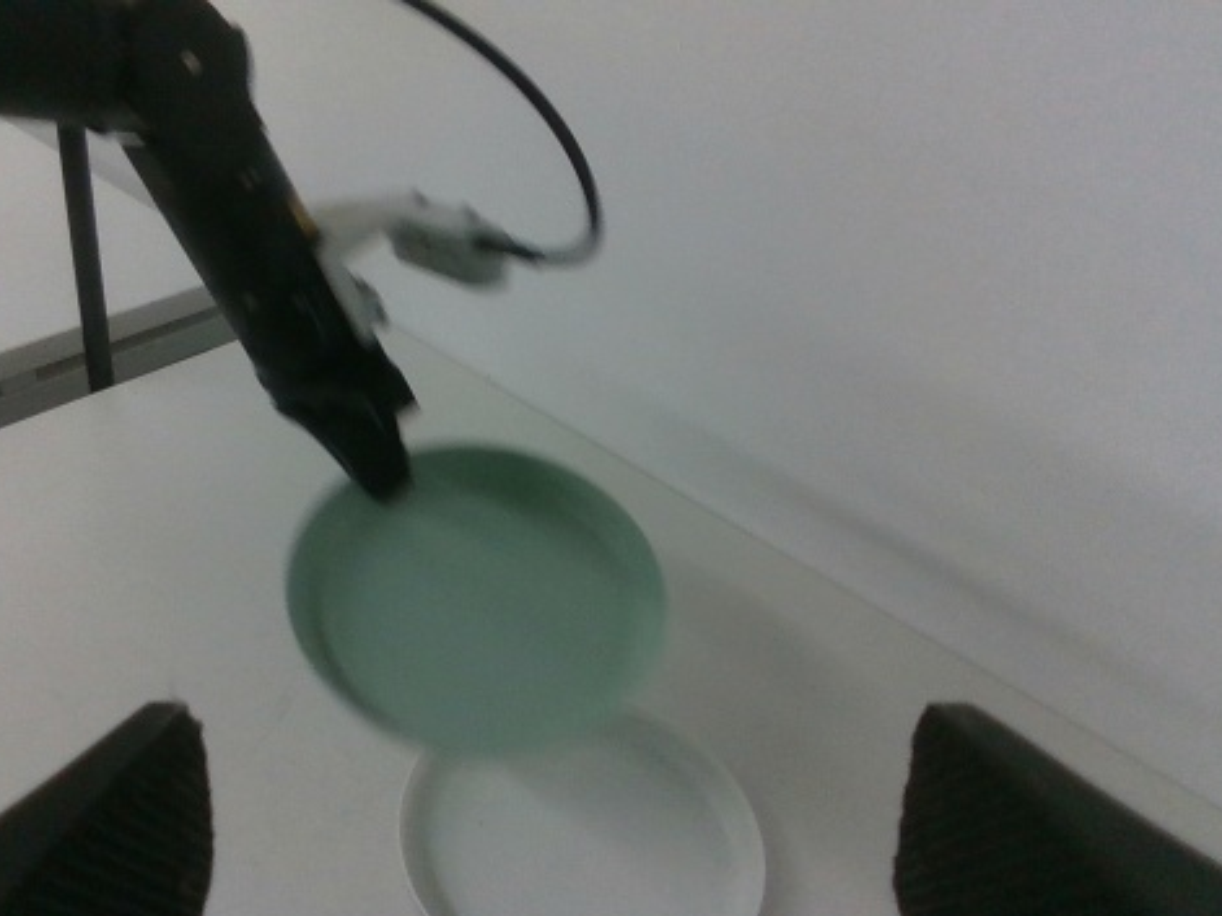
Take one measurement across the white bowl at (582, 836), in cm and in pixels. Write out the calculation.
Physical span: about 17.8 cm
Opposite edges: (403, 823), (756, 823)
Apparent span = 756 - 403 = 353 px
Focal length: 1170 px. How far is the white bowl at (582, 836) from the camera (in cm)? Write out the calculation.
Depth = focal length * physical span / apparent span = 1170 * 17.8 / 353 = 59.0 cm
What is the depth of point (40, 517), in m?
0.773
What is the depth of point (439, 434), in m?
0.877
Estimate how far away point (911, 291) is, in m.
0.653
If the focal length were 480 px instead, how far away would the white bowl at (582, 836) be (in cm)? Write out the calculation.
Depth = focal length * physical span / apparent span = 480 * 17.8 / 353 = 24.2 cm
